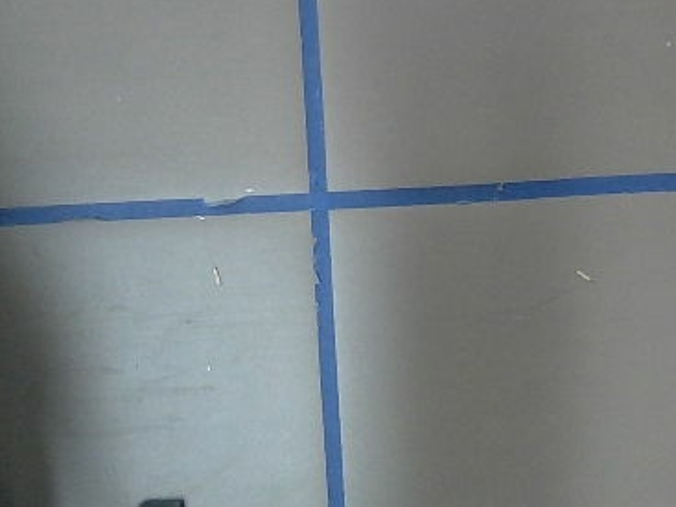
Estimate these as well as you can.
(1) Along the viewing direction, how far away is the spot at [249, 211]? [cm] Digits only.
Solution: 48.1
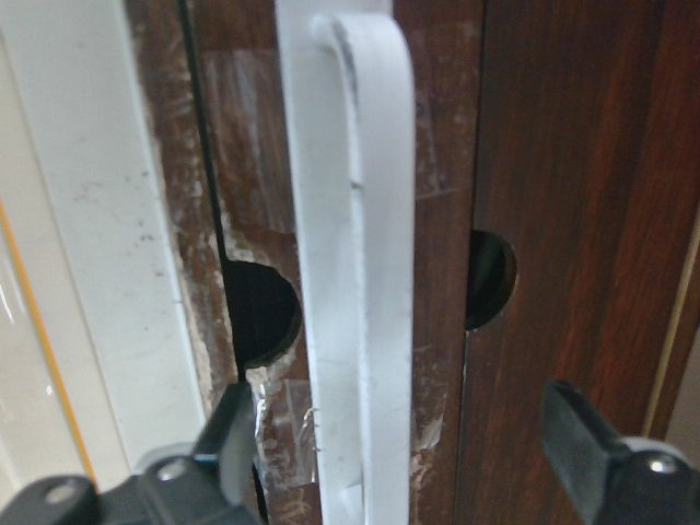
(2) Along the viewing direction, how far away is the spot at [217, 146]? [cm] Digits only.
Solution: 13.3
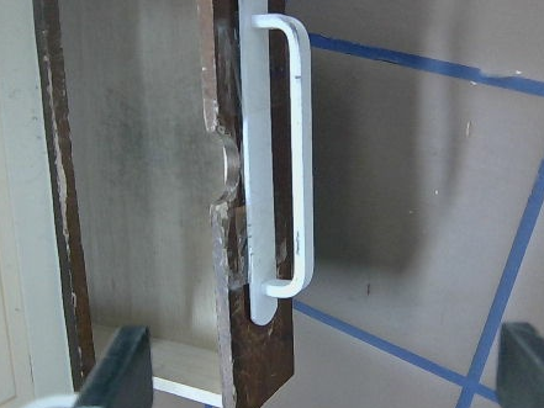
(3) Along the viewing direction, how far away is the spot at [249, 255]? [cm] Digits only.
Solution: 33.7
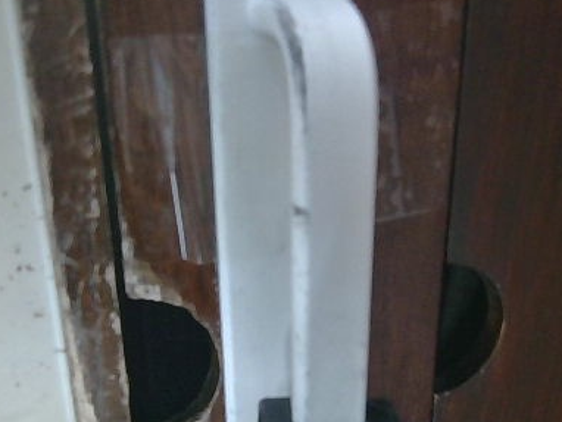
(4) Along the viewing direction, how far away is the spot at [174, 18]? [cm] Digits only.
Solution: 13.5
